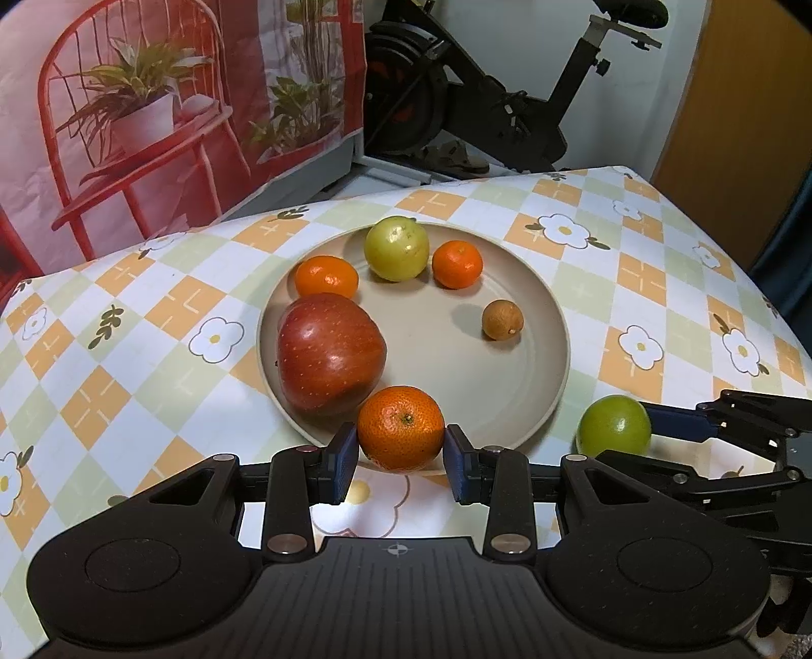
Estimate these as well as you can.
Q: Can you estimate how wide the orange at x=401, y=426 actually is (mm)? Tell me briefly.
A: roughly 35mm
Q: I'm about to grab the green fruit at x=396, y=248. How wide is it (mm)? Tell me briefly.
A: About 46mm, judging by the image.
